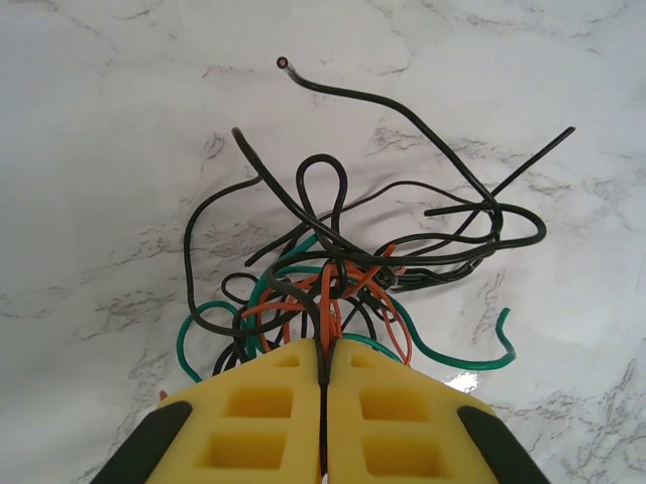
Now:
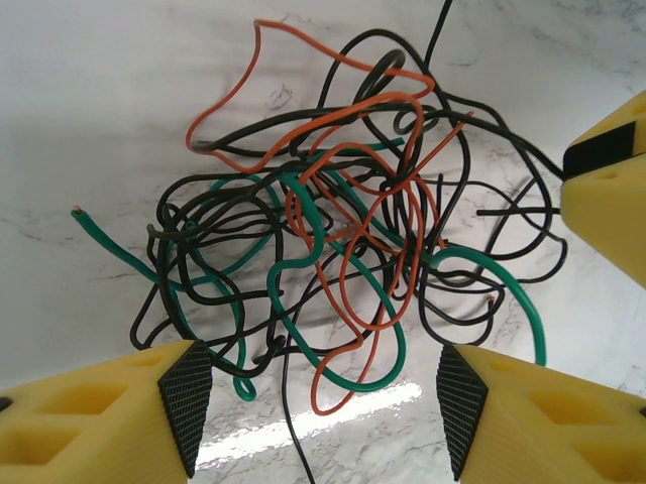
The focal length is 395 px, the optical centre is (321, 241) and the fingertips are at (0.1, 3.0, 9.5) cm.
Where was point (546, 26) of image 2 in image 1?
[484, 11]
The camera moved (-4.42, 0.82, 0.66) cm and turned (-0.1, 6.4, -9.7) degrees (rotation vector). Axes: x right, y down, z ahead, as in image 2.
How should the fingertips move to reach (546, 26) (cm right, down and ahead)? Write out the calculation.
In image 1: (484, 11)
Lens distortion: small
Corrected for the turn = (484, 11) rotated by (0.1, -6.4, 9.7) degrees = (469, 46)
Shift in x = 469 - 546 = -77 px
Pixels from centre = 469 - 321 = 148 px
Depth = (focal length * move right - pixels from centre * move ahead) / shift = (395 * (-4.42) - 148 * 0.66) / (-77) = (-1745.9 - 97.68) / (-77) = -1843.58 / (-77) = 23.9 cm
Right of the camera: about 13.8 cm
Down from the camera: about -13.1 cm
From the fingertips = (right, down, depth) - fingertips = (13.8, -13.1, 23.9) - (0.1, 3.0, 9.5) = (13.7, -16.1, 14.4) cm
Between the fingers? no
